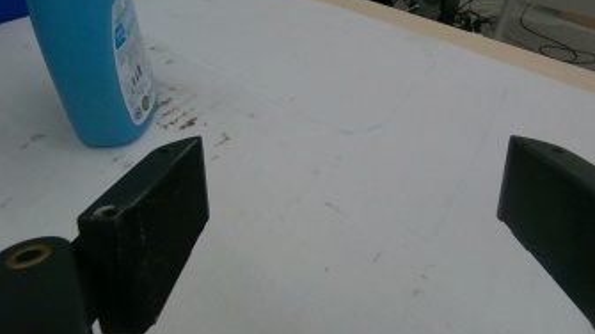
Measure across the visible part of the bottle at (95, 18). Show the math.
Actual size ≈ 5.6 cm
Endpoints: (39, 42), (133, 3)
Size in the image = sqrt((133 - 39)^2 + (42 - 3)^2) = 102 px
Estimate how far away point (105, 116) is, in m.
0.246
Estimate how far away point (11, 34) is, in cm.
37.4
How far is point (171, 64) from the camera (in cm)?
35.1
